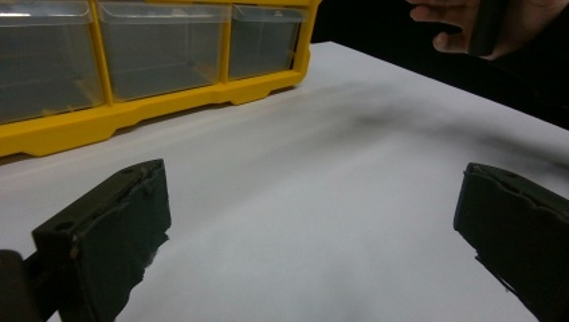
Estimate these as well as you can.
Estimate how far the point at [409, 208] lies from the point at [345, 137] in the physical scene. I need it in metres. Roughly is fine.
0.11
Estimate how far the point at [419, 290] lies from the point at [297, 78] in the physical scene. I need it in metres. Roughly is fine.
0.30
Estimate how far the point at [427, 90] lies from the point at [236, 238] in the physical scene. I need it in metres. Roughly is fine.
0.47
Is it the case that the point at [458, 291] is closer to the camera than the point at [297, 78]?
yep
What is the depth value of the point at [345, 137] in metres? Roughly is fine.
0.33
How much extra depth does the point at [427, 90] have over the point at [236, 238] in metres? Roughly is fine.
0.32
